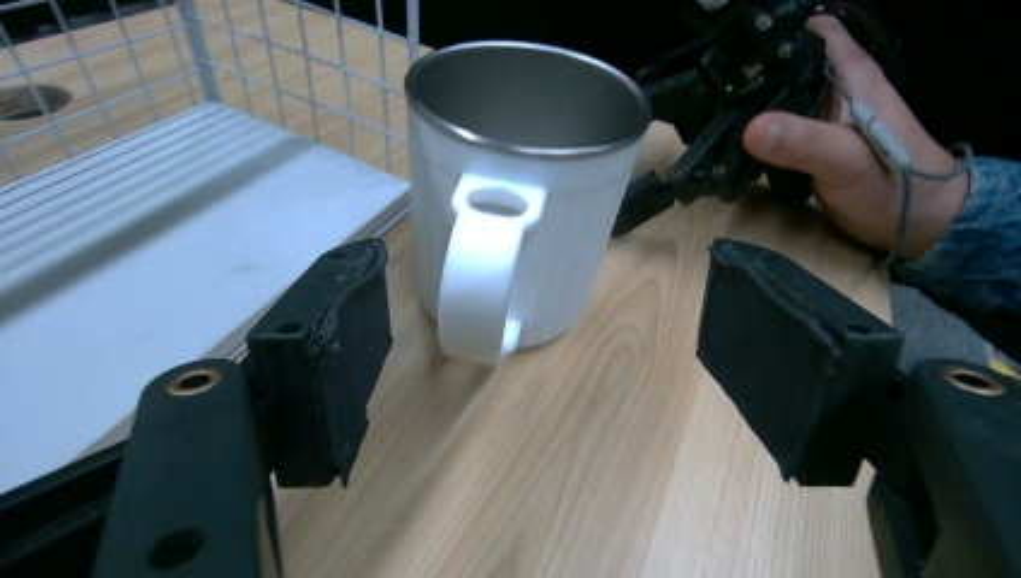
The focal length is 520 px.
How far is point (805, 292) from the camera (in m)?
0.084
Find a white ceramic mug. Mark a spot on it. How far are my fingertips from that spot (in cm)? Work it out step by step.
Where the fingertips would meet: at (533, 266), depth ≈ 10.8 cm
White ceramic mug: at (530, 116), depth ≈ 22.3 cm
Ahead = object depth - fingertip depth = 22.3 - 10.8 = 11.5 cm
Right of the fingertips ≈ 0.4 cm
Down from the fingertips ≈ -6.9 cm
Straight-line distance = √(ahead² + right² + down²) = √(11.5² + 0.4² + (-6.9)²) = 13.4 cm
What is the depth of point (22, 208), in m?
0.235
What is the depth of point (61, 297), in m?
0.203
